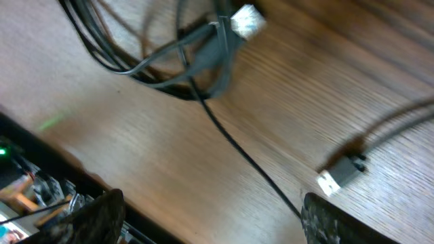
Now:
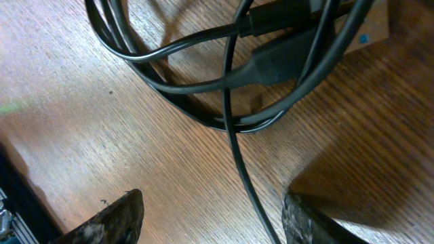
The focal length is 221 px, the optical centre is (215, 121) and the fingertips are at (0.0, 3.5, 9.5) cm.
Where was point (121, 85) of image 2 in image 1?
[125, 85]
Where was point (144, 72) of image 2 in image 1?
[141, 80]
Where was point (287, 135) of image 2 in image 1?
[238, 92]
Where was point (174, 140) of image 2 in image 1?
[170, 112]
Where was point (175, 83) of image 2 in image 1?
[162, 78]
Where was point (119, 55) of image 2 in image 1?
[120, 73]
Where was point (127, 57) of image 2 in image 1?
[125, 73]
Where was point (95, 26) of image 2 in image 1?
[93, 55]
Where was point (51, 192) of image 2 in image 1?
[104, 174]
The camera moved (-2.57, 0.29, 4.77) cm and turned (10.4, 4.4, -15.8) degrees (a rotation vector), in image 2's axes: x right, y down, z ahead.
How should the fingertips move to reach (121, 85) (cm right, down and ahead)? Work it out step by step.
Same point in image 1: (125, 85)
Lens distortion: small
With the camera's turn undone = (125, 85) rotated by (-10.4, -4.4, 15.8) degrees = (115, 99)
Parallax in y = 99 - 85 = 14 px
Pixels from centre = 99 - 121 = -22 px
Depth = (focal length × move down - pixels from centre × move ahead) / parallax = (221 × 0.29 - (-22) × 4.77) / 14 = (64.09 - (-104.94)) / 14 = 169.03 / 14 = 12.1 cm
Right of the camera = (x - centre x) × depth / focal length = (121 - 215) × 12.1 / 221 = -5.1 cm
Down from the camera = (y - centre y) × depth / focal length = (85 - 121) × 12.1 / 221 = -2.0 cm
From the fingertips = (right, down, depth) - fingertips = (-5.1, -2.0, 12.1) - (0.0, 3.5, 9.5) = (-5.1, -5.5, 2.6) cm
Between the fingers? no
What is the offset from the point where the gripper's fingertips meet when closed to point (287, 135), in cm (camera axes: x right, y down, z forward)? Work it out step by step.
Same point in image 1: (238, 92)
Lens distortion: small
With the camera's turn undone = (238, 92) rotated by (-10.4, -4.4, 15.8) degrees = (223, 137)
Parallax in x = 223 - 287 = -64 px
Pixels from centre = 223 - 215 = 8 px
Depth = (focal length × move right - pixels from centre × move ahead) / parallax = (221 × (-2.57) - 8 × 4.77) / (-64) = (-567.97 - 38.16) / (-64) = -606.13 / (-64) = 9.5 cm
Right of the camera = (x - centre x) × depth / focal length = (287 - 215) × 9.5 / 221 = 3.1 cm
Down from the camera = (y - centre y) × depth / focal length = (135 - 121) × 9.5 / 221 = 0.6 cm
From the fingertips = (right, down, depth) - fingertips = (3.1, 0.6, 9.5) - (0.0, 3.5, 9.5) = (3.1, -2.9, 0.0) cm
Between the fingers? no
